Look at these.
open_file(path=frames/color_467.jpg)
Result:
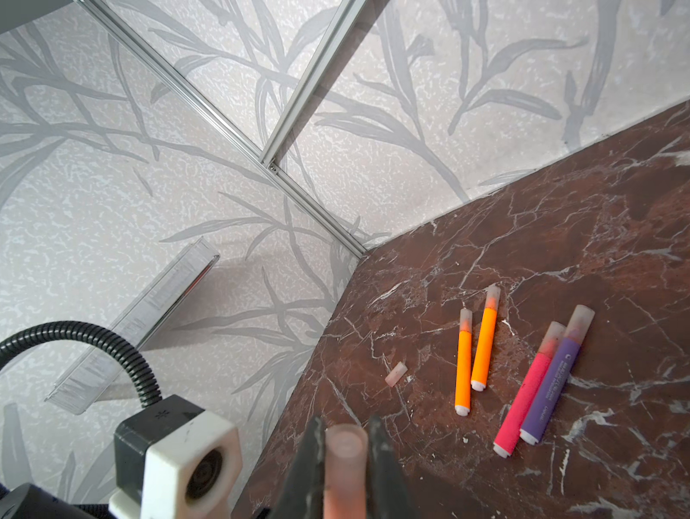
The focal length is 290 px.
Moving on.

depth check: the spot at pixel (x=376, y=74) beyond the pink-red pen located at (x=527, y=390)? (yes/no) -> yes
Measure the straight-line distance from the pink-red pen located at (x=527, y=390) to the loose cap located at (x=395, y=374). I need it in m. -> 0.195 m
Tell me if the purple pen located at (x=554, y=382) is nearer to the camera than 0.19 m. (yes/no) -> no
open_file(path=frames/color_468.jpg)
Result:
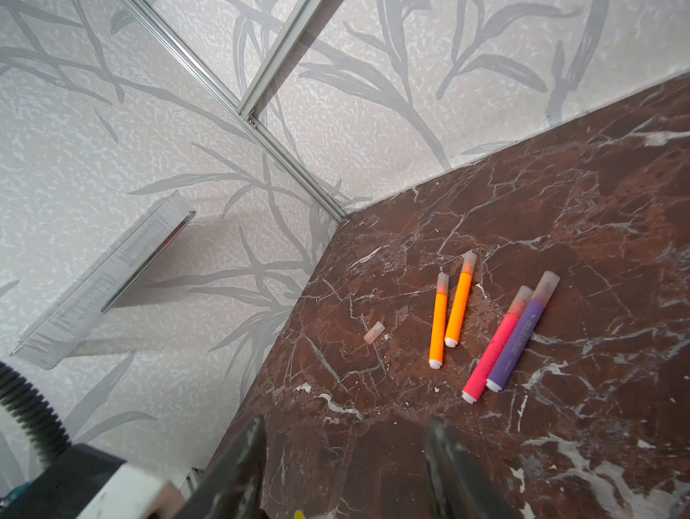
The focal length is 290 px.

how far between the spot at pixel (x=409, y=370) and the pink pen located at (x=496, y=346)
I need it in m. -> 0.121 m
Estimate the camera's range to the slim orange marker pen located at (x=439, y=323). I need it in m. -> 0.383 m
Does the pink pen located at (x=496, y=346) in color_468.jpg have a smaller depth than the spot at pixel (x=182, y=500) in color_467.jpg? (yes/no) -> no
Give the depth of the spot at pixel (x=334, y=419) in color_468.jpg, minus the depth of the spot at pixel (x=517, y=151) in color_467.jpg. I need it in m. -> -0.097 m
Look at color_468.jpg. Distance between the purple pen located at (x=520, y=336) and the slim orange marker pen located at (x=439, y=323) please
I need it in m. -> 0.101 m
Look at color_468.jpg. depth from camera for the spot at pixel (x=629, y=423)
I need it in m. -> 0.219 m
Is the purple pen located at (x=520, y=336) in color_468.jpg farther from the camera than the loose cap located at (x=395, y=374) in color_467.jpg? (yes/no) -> no
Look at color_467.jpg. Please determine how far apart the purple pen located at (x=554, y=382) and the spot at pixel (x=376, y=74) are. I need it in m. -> 0.525 m
